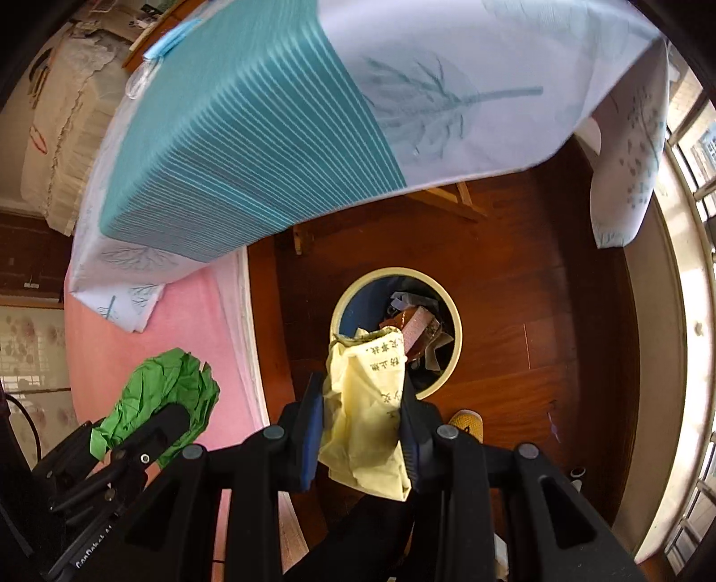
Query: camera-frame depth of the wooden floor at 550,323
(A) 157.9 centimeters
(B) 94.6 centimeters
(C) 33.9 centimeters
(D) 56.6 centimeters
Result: D
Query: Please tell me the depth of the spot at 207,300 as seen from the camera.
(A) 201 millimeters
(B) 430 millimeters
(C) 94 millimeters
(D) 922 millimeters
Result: B
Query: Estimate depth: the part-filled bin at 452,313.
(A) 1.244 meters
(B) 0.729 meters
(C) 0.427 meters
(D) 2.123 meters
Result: C
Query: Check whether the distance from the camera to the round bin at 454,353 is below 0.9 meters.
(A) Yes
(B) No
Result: A
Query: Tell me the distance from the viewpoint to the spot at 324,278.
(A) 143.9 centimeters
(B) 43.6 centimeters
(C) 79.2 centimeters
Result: C
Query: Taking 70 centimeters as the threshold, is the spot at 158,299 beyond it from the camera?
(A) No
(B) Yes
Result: A
